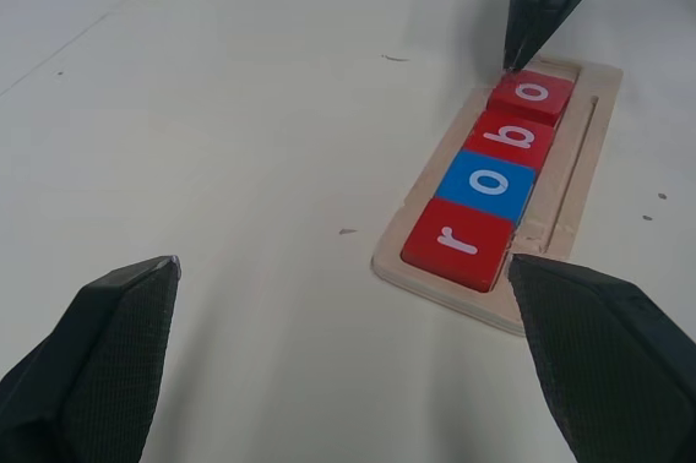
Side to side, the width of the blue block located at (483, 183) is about 0.032 m.
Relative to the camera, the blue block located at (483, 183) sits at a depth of 0.186 m.
